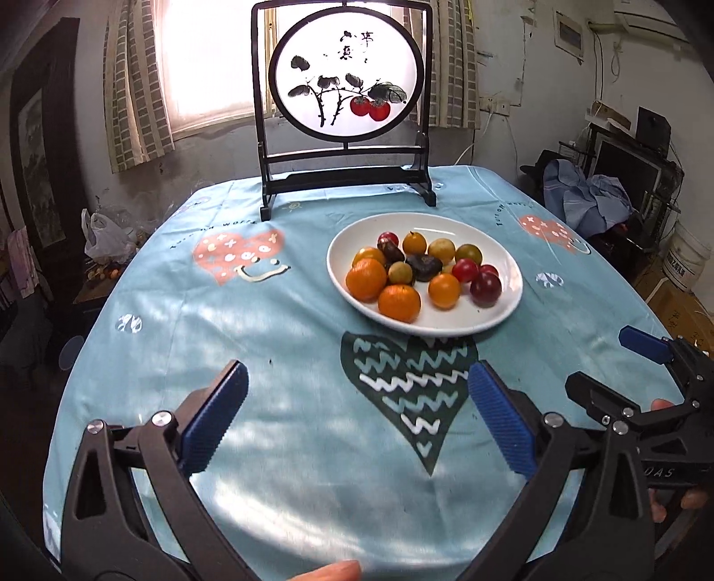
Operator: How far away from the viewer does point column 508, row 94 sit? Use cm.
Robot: 96.7 centimetres.
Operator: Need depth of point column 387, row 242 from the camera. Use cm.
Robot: 36.1 centimetres.
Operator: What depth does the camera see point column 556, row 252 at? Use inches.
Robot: 15.7 inches.
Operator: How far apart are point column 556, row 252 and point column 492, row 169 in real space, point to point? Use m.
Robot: 1.013 metres.
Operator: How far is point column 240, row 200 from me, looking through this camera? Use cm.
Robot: 58.8 centimetres.
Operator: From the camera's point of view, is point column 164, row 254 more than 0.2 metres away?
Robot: Yep.
